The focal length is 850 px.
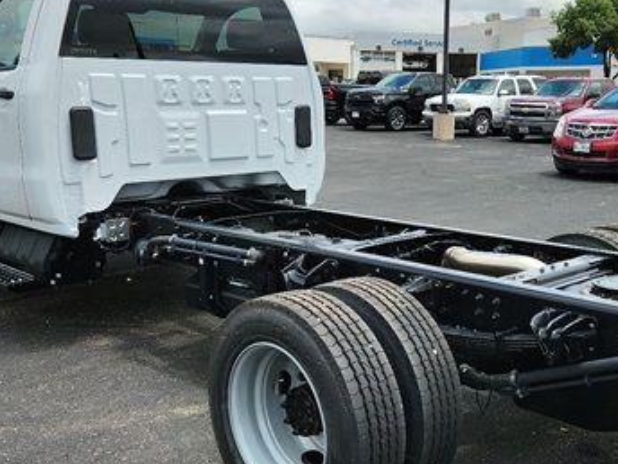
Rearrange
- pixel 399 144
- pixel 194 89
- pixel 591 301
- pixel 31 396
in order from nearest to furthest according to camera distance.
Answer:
pixel 591 301 < pixel 31 396 < pixel 194 89 < pixel 399 144

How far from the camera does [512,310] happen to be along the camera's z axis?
10.9ft

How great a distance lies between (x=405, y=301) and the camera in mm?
3221

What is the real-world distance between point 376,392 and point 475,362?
0.74 m

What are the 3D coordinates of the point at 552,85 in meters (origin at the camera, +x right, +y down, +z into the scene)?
(6.93, -4.17, 23.71)

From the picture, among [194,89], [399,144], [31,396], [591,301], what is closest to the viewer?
[591,301]

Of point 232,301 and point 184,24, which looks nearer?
point 232,301

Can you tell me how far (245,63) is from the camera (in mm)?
5987

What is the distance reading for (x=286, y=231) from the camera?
5721 mm

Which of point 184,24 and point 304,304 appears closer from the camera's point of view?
point 304,304

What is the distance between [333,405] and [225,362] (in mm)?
663

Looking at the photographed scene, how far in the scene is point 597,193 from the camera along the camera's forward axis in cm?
1307

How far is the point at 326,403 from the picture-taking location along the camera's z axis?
2.95m

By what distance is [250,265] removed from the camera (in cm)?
449

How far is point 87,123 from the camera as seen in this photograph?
519cm

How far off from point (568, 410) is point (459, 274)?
717 millimetres

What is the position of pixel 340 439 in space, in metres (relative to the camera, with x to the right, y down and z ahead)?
(0.11, 0.71, 2.89)

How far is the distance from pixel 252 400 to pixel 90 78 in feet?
8.45

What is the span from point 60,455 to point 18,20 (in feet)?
9.65

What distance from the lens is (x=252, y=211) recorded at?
6.07 metres

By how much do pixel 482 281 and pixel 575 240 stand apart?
1538 mm

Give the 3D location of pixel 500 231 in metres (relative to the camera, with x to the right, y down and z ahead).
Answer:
(2.22, -0.01, 9.68)

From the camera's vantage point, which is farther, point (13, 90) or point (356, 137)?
point (356, 137)
